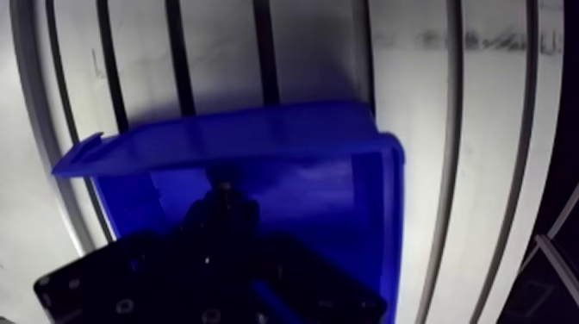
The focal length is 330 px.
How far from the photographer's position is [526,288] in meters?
1.322

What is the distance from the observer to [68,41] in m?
0.173

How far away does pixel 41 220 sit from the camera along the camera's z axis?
230mm

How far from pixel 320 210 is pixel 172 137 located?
0.098 meters

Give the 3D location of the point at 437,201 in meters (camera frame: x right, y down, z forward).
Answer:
(0.091, 0.018, 0.183)

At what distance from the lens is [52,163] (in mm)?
209

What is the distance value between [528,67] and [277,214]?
17.9 cm

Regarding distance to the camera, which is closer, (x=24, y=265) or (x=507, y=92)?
(x=507, y=92)

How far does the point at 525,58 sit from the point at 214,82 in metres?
0.175

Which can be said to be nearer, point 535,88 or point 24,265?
point 535,88

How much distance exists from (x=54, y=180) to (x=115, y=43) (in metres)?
0.121

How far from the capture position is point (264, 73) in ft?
0.561

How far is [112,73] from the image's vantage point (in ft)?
0.599

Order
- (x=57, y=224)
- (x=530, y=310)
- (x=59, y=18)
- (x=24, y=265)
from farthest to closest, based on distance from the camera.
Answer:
(x=530, y=310) → (x=24, y=265) → (x=57, y=224) → (x=59, y=18)

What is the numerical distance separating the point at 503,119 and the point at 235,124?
0.480 ft

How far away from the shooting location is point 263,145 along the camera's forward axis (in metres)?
0.113

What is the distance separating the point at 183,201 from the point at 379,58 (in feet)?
0.478

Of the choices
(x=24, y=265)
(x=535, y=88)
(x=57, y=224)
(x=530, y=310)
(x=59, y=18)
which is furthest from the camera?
(x=530, y=310)

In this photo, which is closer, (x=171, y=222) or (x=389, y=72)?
(x=389, y=72)

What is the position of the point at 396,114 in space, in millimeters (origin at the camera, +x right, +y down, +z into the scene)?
(58, -30, 166)

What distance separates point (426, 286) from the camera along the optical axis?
22.2cm

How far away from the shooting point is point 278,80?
6.63 inches

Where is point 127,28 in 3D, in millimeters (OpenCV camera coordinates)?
(-94, -84, 166)
